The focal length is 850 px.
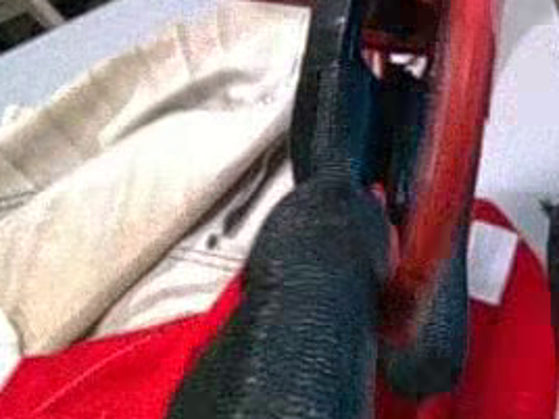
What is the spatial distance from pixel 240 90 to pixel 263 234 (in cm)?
48.5

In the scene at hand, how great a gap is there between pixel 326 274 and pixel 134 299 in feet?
1.375

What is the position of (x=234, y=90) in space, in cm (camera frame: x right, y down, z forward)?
(-2.9, -7.8, 56.5)

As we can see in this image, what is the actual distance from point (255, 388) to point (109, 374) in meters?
0.326

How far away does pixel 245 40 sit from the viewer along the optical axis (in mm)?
583

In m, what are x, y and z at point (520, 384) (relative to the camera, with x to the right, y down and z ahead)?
(0.088, 0.065, 0.305)

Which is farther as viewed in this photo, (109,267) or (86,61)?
(86,61)

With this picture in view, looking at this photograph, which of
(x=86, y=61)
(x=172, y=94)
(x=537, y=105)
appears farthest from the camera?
(x=86, y=61)

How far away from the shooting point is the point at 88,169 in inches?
21.69

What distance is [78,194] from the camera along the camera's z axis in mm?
537

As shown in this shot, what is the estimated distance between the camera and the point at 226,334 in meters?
0.071

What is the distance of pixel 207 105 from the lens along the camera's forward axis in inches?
22.41

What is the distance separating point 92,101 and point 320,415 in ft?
1.848

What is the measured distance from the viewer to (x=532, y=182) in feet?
1.343

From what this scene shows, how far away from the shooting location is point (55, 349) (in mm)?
486

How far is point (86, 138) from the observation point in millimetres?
598

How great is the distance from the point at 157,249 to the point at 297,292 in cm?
41.9

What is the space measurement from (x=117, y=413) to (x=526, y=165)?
225 millimetres

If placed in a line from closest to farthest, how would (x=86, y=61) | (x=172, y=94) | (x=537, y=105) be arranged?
(x=537, y=105) < (x=172, y=94) < (x=86, y=61)

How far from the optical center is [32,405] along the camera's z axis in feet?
1.277

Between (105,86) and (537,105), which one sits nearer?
(537,105)

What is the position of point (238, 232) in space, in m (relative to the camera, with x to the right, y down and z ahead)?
(-0.021, 0.013, 0.470)
